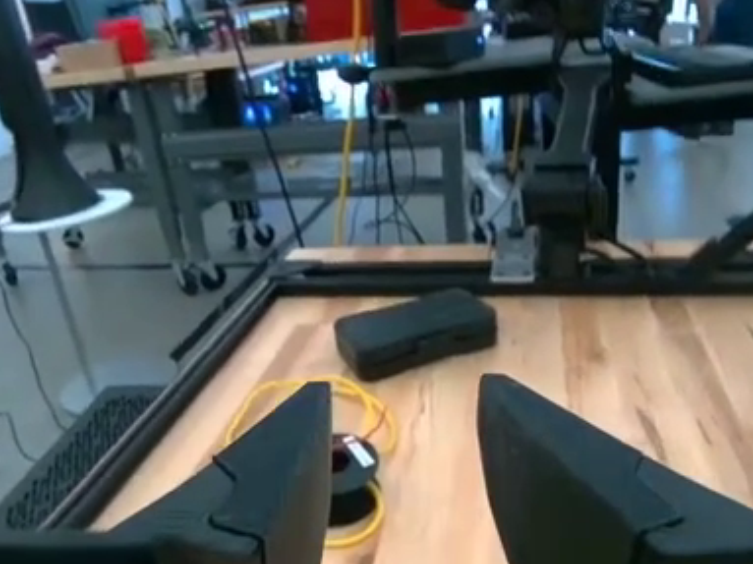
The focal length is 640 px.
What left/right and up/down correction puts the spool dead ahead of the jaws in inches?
0.2 in to the left / 8.6 in down
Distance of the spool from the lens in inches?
19.0 in
